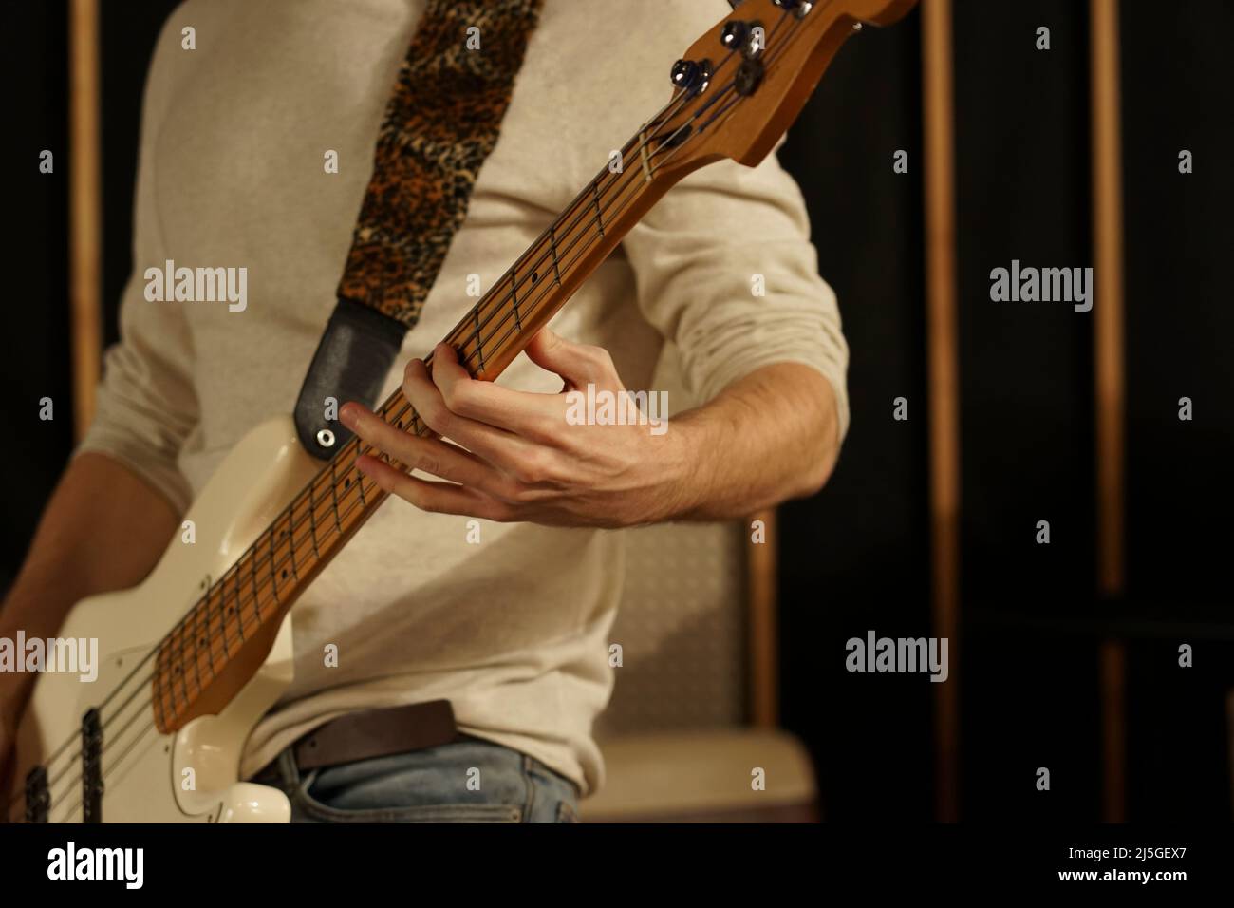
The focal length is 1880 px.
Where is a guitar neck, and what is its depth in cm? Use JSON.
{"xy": [350, 493], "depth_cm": 126.2}
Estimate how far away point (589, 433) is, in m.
1.110
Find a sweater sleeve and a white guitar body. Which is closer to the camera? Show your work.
Sweater sleeve: pixel (148, 336), depth ≈ 160.1 cm
White guitar body: pixel (137, 632), depth ≈ 144.7 cm
Comparison: 144.7 < 160.1
Answer: white guitar body
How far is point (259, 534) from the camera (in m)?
1.360
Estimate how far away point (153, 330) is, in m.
1.594
